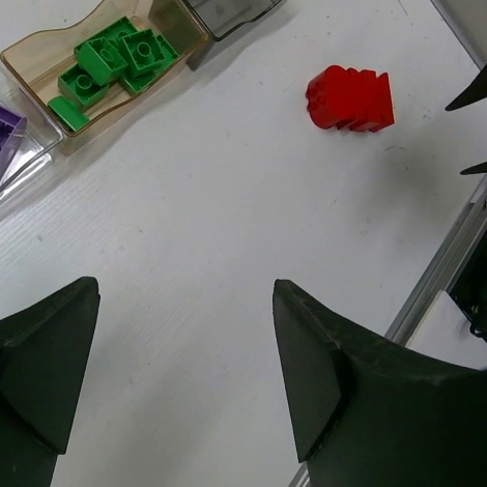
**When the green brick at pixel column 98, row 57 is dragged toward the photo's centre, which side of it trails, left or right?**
Left

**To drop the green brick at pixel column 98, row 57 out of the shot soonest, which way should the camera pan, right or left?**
Right

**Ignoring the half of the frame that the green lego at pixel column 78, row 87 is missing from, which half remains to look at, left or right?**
Left

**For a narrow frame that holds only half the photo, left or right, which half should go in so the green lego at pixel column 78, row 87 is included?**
Left

